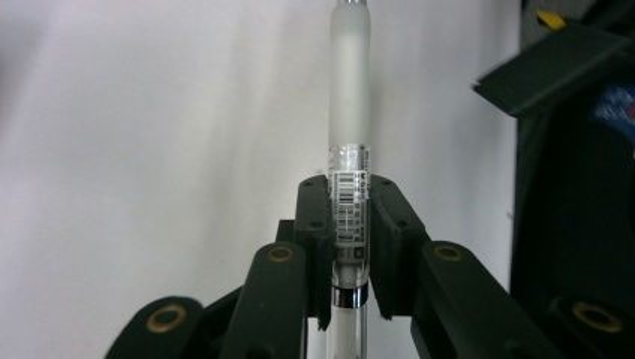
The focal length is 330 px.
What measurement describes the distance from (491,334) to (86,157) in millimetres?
180

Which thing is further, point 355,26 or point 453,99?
point 453,99

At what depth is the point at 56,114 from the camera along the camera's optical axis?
16.0cm

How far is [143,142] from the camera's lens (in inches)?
6.37

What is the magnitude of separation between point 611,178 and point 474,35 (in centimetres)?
14.3

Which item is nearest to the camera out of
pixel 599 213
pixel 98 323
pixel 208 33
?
pixel 98 323

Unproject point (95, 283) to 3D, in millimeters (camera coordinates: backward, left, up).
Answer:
(-146, 100, -47)

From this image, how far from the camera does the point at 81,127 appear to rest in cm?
16.0

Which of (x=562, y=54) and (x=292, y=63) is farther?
(x=292, y=63)

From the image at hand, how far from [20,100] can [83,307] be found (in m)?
0.11

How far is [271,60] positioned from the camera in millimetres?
179

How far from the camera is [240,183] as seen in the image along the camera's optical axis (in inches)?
6.39

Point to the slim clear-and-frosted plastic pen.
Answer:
(349, 112)

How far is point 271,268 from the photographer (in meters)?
0.07

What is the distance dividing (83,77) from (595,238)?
320 millimetres

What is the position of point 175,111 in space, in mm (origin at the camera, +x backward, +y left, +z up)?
(-167, 73, 35)

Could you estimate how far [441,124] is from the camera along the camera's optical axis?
0.593 feet

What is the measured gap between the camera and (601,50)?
0.11m
